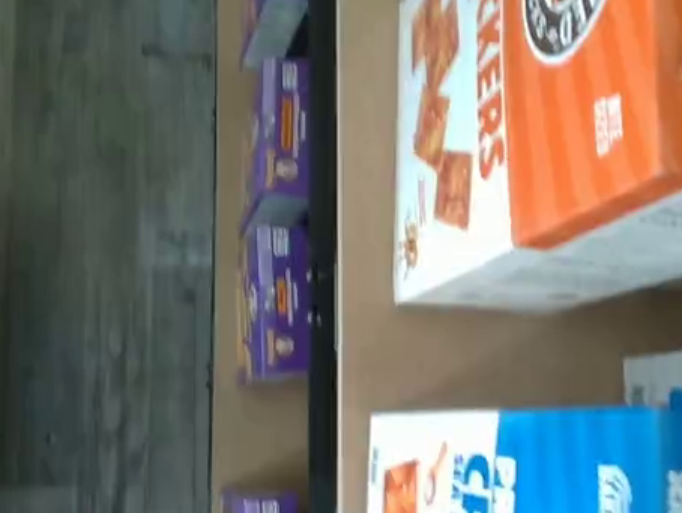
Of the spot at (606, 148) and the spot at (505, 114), the spot at (505, 114) is lower.
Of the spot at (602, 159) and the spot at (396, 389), the spot at (602, 159) is higher.
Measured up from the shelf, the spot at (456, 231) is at 0.083 metres.
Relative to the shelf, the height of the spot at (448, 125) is 0.081 metres.
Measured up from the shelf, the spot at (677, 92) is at 0.212 metres.
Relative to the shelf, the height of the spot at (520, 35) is 0.144 metres.
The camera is 0.374 metres above the shelf.
